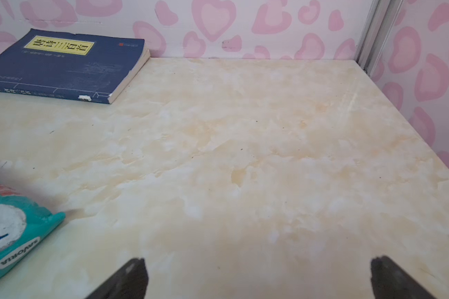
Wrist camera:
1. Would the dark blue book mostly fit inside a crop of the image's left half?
yes
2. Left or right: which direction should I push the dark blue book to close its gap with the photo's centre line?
right
